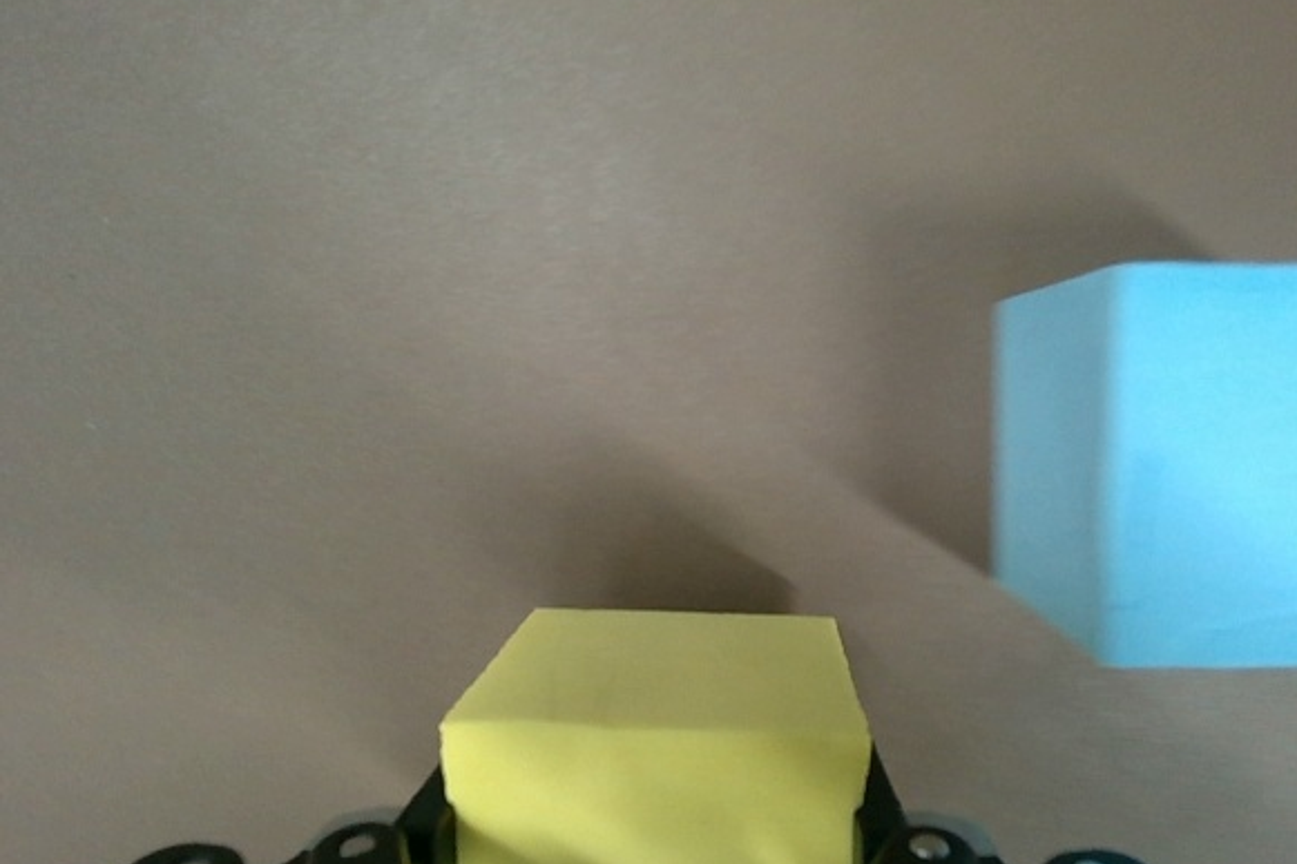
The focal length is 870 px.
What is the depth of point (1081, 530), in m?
0.140
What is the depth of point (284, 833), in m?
0.198
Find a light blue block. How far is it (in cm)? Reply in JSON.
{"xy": [1213, 463], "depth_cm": 12.8}
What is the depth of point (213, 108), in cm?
18.0
